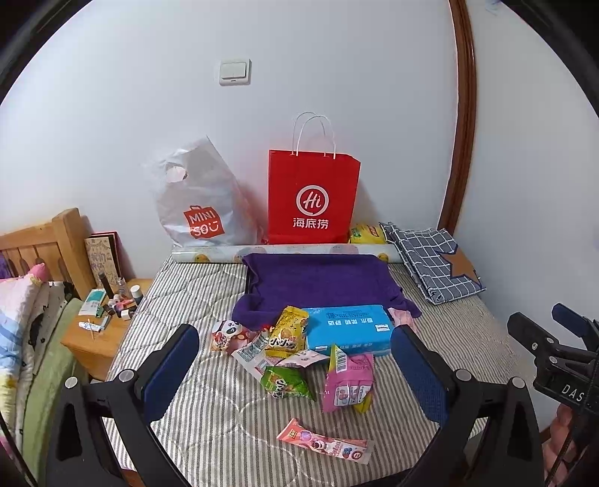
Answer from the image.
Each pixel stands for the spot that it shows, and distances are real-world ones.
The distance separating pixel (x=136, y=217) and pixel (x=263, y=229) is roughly 452 millimetres.
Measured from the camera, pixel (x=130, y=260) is 722 millimetres away.
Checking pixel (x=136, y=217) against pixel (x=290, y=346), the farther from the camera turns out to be pixel (x=136, y=217).
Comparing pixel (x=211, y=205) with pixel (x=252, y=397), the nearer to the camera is pixel (x=252, y=397).
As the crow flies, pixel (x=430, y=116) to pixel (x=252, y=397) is 913 millimetres.
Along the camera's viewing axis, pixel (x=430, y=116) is 572 millimetres out.
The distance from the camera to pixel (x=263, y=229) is 711 millimetres.
